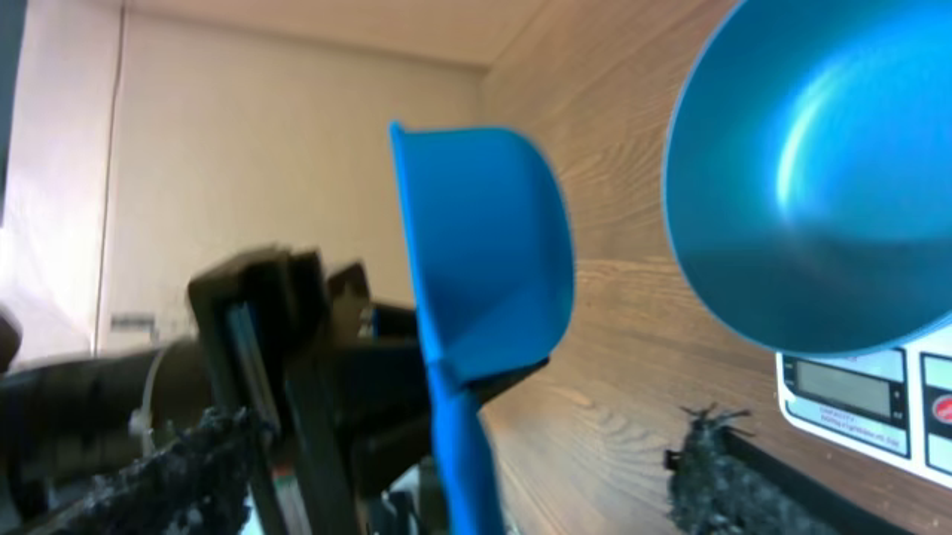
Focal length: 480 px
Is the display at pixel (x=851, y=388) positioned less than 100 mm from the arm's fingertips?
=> No
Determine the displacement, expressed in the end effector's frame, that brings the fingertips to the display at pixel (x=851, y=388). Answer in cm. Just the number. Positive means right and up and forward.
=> 20.6, -9.8, 13.8
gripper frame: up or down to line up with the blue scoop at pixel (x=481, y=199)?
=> up
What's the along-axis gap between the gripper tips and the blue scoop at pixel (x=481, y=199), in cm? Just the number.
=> 5.0
